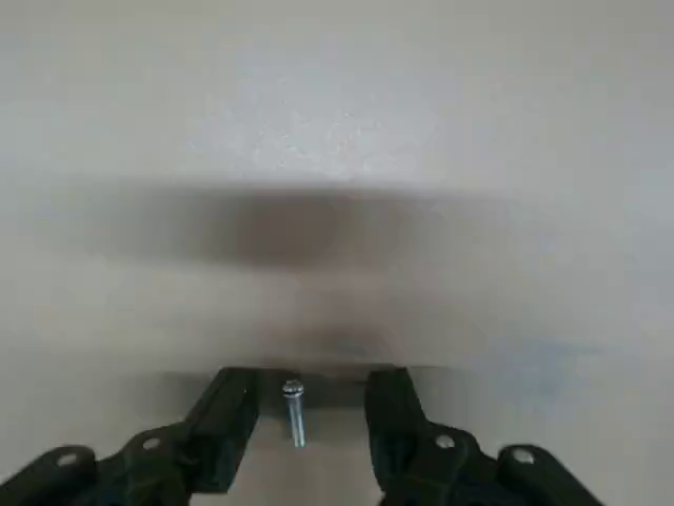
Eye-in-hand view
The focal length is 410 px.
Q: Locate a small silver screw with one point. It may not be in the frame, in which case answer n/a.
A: (294, 412)
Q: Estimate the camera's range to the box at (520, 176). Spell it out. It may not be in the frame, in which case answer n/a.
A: n/a
